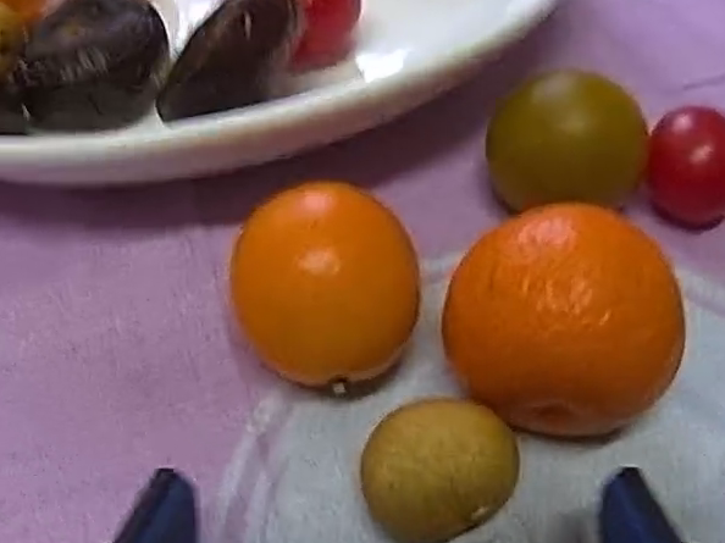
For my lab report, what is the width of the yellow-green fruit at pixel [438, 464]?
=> About 0.027 m.
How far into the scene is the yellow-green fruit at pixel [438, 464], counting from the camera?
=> About 0.121 m.
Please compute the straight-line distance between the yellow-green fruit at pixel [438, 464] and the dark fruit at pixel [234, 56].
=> About 0.095 m.
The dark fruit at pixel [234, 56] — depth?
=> About 0.154 m.
